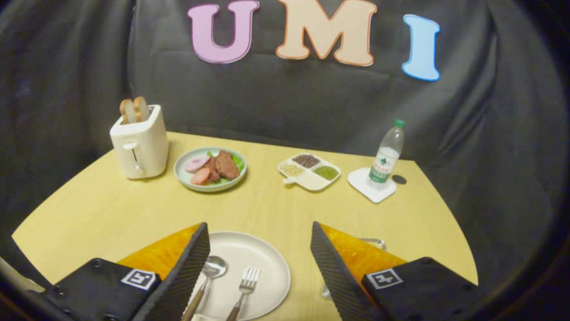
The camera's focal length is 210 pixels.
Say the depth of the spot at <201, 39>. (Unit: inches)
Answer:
About 25.5 in.
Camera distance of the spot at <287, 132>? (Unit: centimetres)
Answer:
About 80.9 cm.
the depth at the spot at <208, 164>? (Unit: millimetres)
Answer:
About 564 mm.
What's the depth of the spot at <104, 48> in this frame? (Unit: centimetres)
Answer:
About 59.3 cm.
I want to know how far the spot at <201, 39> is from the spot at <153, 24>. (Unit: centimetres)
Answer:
About 31.1 cm.
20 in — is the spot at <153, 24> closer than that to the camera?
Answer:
No.
